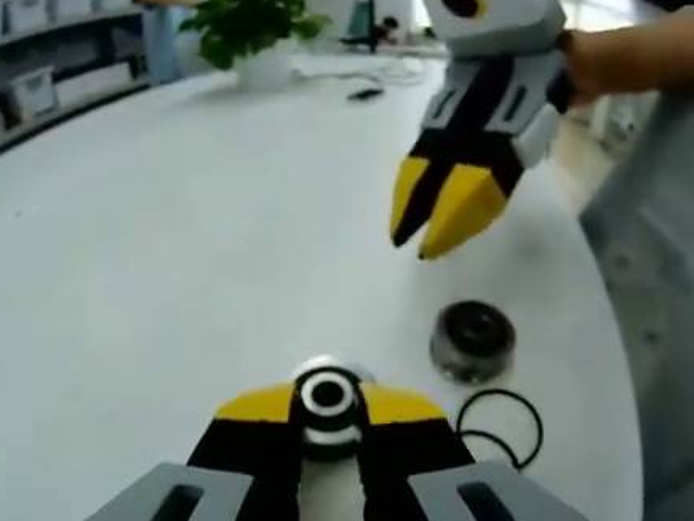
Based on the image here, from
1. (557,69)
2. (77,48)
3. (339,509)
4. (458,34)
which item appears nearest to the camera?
(339,509)

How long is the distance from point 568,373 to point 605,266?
0.16 meters

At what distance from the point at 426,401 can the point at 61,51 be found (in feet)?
9.79

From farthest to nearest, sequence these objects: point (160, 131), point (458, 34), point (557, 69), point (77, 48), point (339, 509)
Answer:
point (77, 48) → point (160, 131) → point (458, 34) → point (557, 69) → point (339, 509)

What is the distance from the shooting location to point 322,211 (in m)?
0.28

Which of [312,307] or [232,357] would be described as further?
[312,307]

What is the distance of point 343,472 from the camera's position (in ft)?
0.39

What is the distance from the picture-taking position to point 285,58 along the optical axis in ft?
2.33

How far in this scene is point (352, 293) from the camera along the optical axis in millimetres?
202

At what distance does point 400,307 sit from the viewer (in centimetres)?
19.4

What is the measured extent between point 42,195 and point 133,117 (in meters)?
0.40

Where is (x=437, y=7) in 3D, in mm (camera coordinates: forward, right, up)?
(147, 54, 139)

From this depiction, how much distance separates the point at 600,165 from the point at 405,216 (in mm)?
3564

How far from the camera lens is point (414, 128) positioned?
47.0 centimetres

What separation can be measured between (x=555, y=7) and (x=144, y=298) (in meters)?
0.30

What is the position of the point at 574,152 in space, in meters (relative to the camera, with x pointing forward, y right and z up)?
(2.805, 2.371, 1.031)

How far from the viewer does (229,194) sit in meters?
0.30

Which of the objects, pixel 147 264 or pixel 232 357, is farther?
pixel 147 264

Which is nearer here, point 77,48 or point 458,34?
point 458,34

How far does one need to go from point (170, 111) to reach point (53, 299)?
0.60 metres

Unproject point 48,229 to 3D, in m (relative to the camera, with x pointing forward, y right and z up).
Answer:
(0.247, -0.302, 0.023)

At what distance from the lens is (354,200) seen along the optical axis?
292 mm

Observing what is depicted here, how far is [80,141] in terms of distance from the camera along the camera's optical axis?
49.6 centimetres
